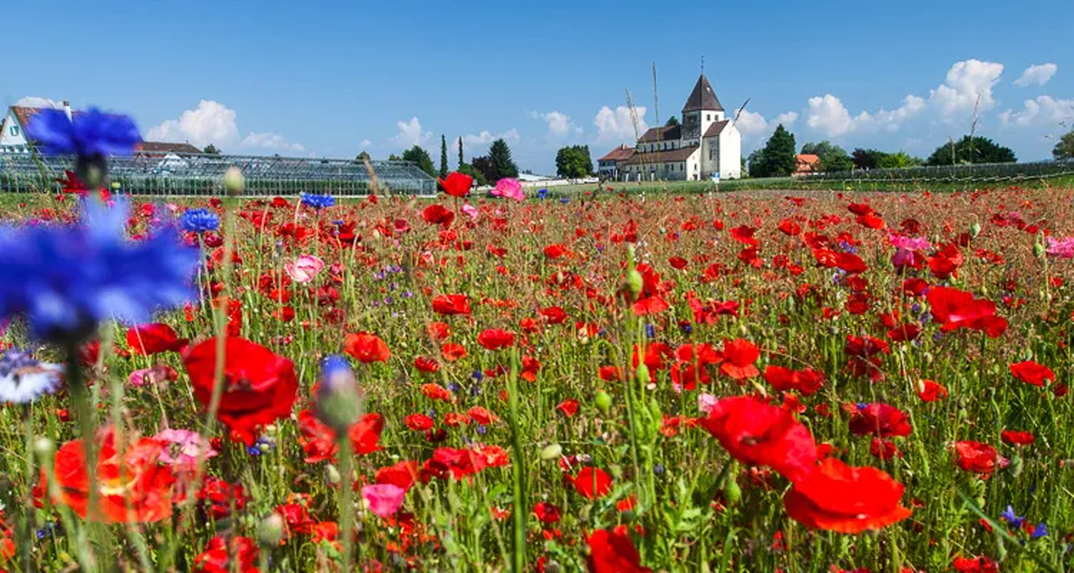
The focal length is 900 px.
The physical length of the blue cornflower seen at column 83, row 133 comes to roughly 4.2 centimetres.
From the viewpoint of this photo, the red poppy flower seen at column 115, row 480 is 33.4 centimetres away.
